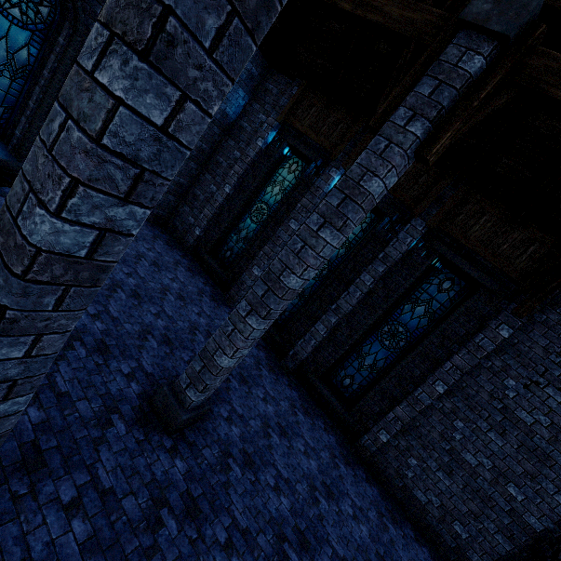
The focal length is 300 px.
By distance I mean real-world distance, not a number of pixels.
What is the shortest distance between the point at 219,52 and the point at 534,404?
8695 millimetres

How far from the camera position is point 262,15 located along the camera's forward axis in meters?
1.41

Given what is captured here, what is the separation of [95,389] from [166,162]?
4439 mm

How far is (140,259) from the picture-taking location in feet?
28.6

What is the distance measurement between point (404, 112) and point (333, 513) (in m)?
7.03

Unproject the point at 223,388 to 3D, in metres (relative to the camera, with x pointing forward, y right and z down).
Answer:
(6.64, -1.28, 2.43)

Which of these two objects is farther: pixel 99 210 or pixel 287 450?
pixel 287 450

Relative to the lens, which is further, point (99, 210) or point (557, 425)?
point (557, 425)

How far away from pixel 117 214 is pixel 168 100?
0.64 metres

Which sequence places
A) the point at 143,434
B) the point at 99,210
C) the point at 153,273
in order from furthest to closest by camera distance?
the point at 153,273 > the point at 143,434 > the point at 99,210

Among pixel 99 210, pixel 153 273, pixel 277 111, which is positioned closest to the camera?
pixel 99 210

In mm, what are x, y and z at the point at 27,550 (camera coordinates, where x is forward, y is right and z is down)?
(2814, -2459, 2619)

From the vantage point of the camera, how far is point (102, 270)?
1775 mm

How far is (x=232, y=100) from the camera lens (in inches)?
407

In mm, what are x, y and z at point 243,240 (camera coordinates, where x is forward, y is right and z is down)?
(10860, -1376, -1455)

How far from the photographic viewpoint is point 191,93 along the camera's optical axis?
1427 millimetres

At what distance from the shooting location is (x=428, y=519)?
726cm

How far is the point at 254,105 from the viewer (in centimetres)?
1063

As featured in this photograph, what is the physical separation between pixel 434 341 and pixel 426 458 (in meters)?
2.85

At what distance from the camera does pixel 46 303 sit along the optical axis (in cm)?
167

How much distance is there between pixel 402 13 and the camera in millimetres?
3972

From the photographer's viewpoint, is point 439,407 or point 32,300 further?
point 439,407

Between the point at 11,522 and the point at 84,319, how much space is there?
3.29 meters
